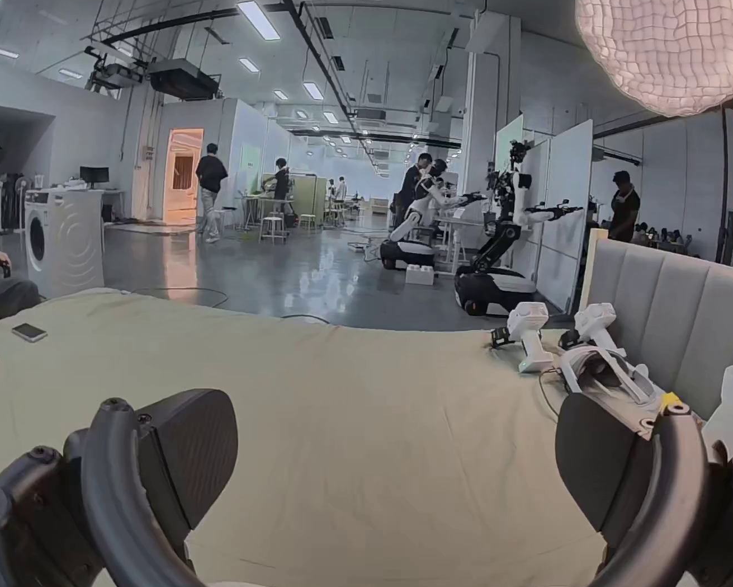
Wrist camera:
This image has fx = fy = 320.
Which lies at the greater depth: the point at (212,296) or the point at (347,385)?
the point at (212,296)
From the camera, how far is the point at (273,385)?
67.1 cm
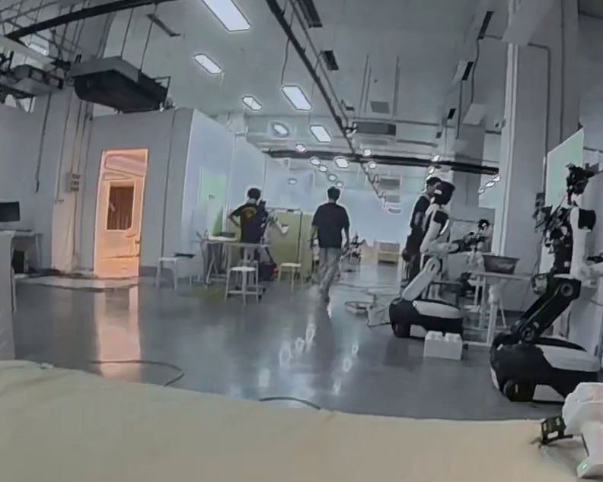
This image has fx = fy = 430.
Which lies at the greater depth: the point at (378,474) or the point at (191,381)?
the point at (191,381)
From the camera, how far is the point at (551,146)?
530.8 cm
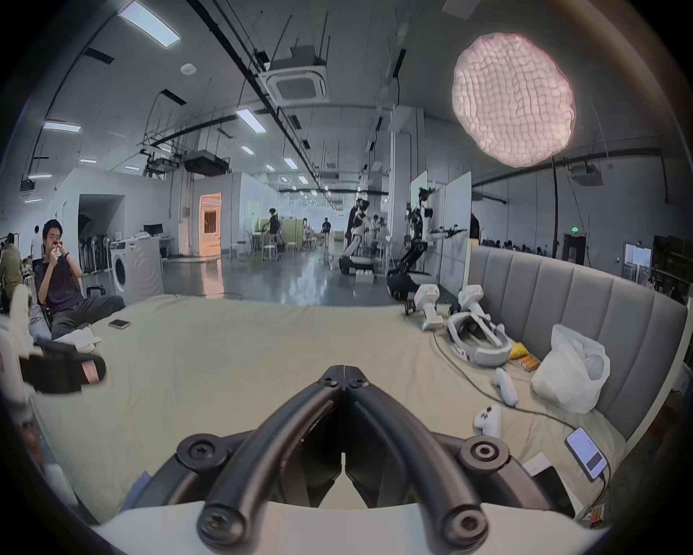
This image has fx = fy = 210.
Which lies at the greater depth: the point at (179,364) or the point at (244,261)?
the point at (244,261)
From the camera, how far is the point at (399,365)?
56.9 cm
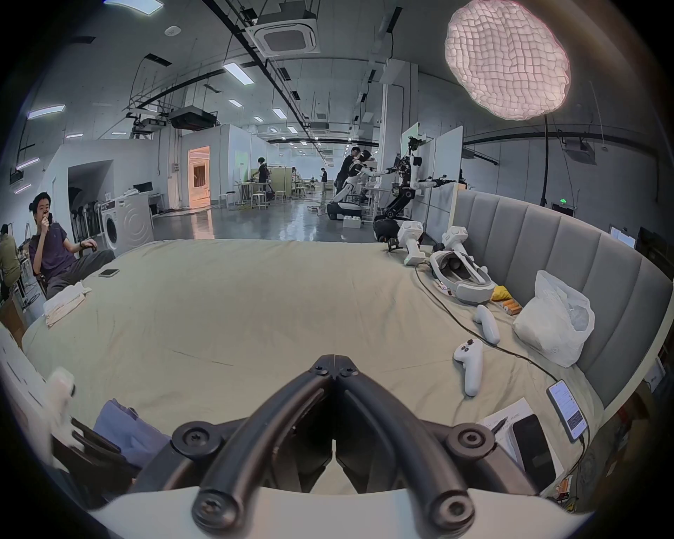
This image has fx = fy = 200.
Which lies at the greater depth: the point at (281,274) or the point at (277,141)?
the point at (277,141)
From the camera, how far is the point at (247,185)?
566.8 cm
